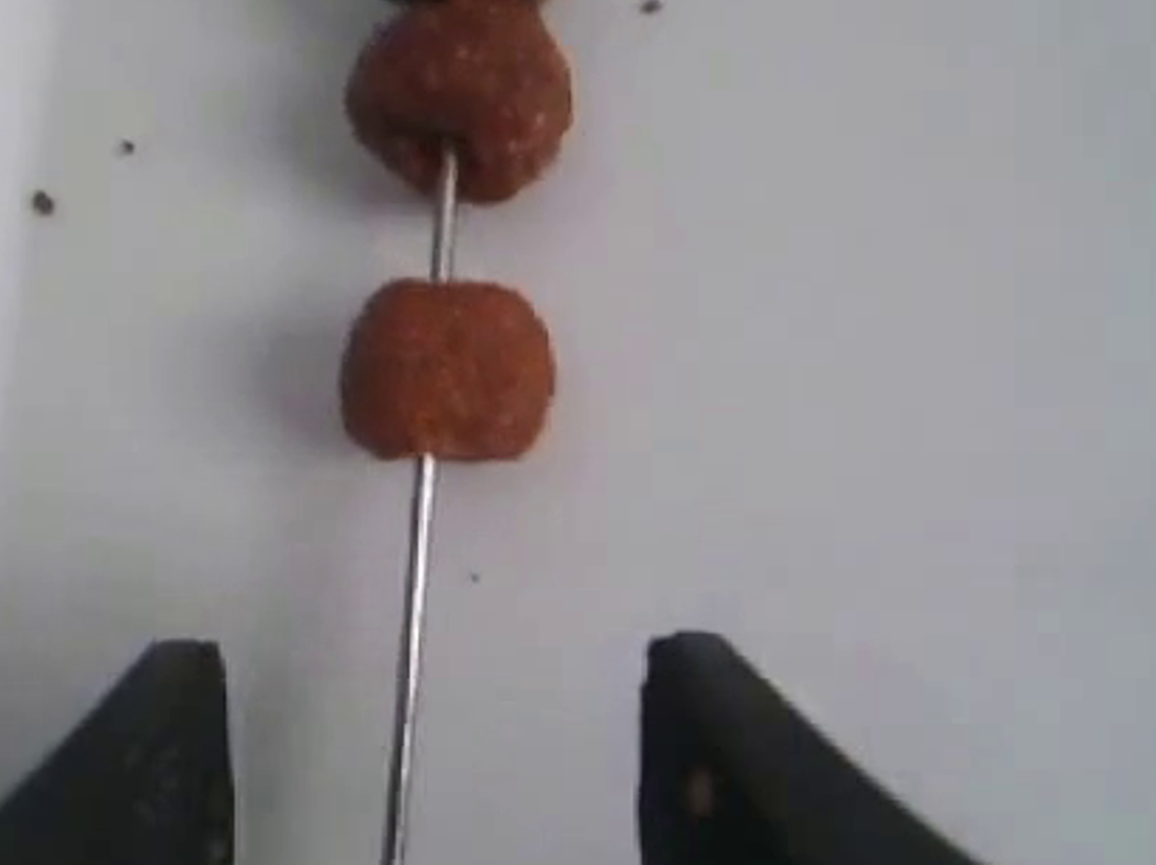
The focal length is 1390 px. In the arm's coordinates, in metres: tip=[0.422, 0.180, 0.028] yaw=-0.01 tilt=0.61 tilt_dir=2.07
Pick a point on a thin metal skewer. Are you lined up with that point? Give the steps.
Thin metal skewer: at (447, 173)
Where the gripper would land if it went straight down: (562, 704)
Error right in the picture: about -0.011 m
Error up in the picture: about 0.062 m
Picture right, in the arm's axes = (cos(yaw), sin(yaw)) = (cos(-0.01), sin(-0.01)) = (1.000, -0.010)
Picture up, in the arm's axes = (-sin(yaw), cos(yaw)) = (0.010, 1.000)
Move = error right * picture right + error up * picture up = -0.011 * (1.000, -0.010) + 0.062 * (0.010, 1.000) = (-0.010, 0.062) m
Target = tip + move = (0.422, 0.180) + (-0.010, 0.062) = (0.412, 0.242) m
Distance to move = sqrt((-0.010)^2 + 0.062^2) = 0.063 m
Lined up (within 0.02 m)? 0.063 >= 0.02, so no
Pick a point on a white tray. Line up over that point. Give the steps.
White tray: at (894, 250)
Where the gripper would land if it went straight down: (562, 704)
Error right in the picture: about 0.039 m
Error up in the picture: about 0.053 m
Picture right, in the arm's axes = (cos(yaw), sin(yaw)) = (cos(-0.01), sin(-0.01)) = (1.000, -0.010)
Picture up, in the arm's axes = (-sin(yaw), cos(yaw)) = (0.010, 1.000)
Move = error right * picture right + error up * picture up = 0.039 * (1.000, -0.010) + 0.053 * (0.010, 1.000) = (0.040, 0.053) m
Target = tip + move = (0.422, 0.180) + (0.040, 0.053) = (0.462, 0.233) m
Distance to move = sqrt(0.040^2 + 0.053^2) = 0.066 m
Lined up before moving (within 0.02 m)? 0.066 >= 0.02, so no
